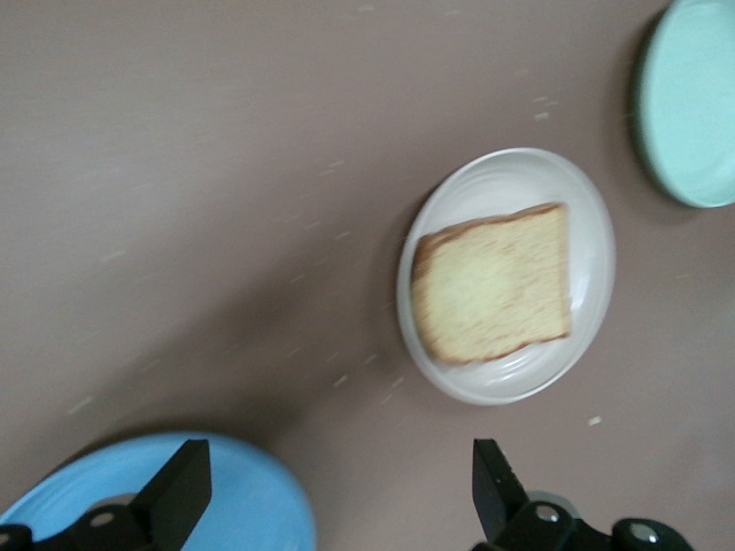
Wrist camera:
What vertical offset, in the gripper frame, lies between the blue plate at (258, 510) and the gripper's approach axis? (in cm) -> Down: 11.5 cm
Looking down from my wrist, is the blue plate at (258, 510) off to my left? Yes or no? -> Yes
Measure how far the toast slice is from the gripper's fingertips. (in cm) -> 21.7 cm
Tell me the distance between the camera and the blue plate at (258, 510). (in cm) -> 31.6 cm
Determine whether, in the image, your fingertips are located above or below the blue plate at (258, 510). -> Above
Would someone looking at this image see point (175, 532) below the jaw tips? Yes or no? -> Yes
